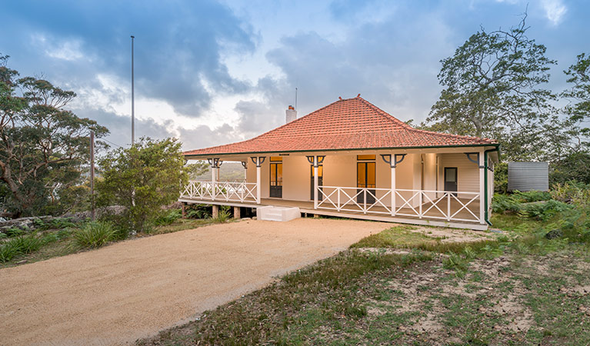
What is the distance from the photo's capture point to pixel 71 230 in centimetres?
1015

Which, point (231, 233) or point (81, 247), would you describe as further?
point (231, 233)

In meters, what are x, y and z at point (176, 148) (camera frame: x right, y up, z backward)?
(-4.15, 0.85, -10.09)

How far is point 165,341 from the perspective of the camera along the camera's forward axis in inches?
125

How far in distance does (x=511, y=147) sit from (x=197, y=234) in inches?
1068

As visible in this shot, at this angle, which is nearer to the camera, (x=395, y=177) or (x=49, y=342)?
(x=49, y=342)

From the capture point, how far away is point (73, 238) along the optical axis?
9.10 meters

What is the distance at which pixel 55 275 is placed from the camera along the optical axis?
5.65 m

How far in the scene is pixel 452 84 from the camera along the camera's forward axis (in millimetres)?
27406

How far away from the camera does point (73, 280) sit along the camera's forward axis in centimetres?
535

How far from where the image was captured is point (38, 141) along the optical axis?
781 inches

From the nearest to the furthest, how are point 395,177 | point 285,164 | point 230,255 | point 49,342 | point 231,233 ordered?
point 49,342
point 230,255
point 231,233
point 395,177
point 285,164

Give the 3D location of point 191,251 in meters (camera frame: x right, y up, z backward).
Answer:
(-2.67, -2.01, -7.41)

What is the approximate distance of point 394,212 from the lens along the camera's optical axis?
11094mm

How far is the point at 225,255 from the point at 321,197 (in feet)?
27.9

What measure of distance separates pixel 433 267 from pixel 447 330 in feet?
8.26

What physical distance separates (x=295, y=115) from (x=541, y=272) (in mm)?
16121

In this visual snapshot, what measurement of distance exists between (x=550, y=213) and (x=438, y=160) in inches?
254

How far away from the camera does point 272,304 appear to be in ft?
13.1

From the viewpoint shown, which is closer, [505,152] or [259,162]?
[259,162]

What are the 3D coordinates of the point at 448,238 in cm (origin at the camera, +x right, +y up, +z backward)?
(432, -186, -812)

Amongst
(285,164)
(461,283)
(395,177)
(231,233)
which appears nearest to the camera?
(461,283)

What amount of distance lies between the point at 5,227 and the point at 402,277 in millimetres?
15811
